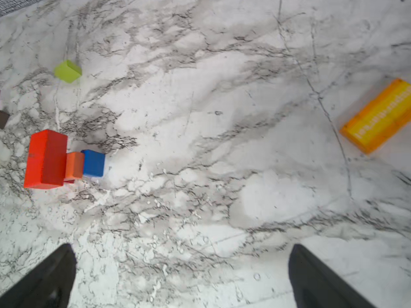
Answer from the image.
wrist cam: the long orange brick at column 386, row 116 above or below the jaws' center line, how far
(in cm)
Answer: Looks like 1.9 centimeters up.
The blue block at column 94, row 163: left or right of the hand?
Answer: Left, that's it.
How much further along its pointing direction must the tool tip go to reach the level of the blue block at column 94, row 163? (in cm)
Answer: 17.9 centimeters more.
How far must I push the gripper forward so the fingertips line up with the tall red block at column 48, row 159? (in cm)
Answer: 14.9 centimeters along the approach axis.
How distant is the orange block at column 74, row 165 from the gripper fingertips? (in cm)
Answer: 21.4 centimeters in a straight line.
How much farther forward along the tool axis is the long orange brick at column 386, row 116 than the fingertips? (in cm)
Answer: It's 9.9 centimeters.
